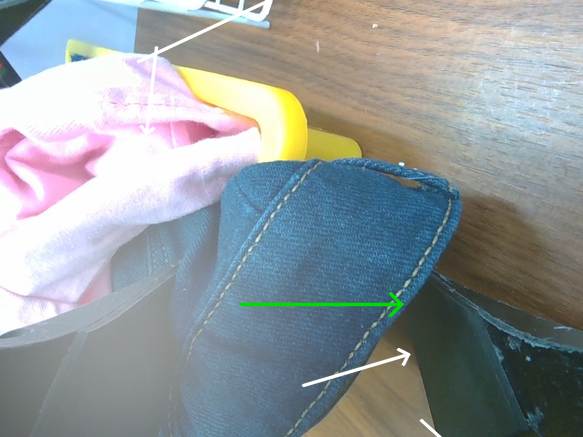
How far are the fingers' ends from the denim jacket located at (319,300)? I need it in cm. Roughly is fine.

6 cm

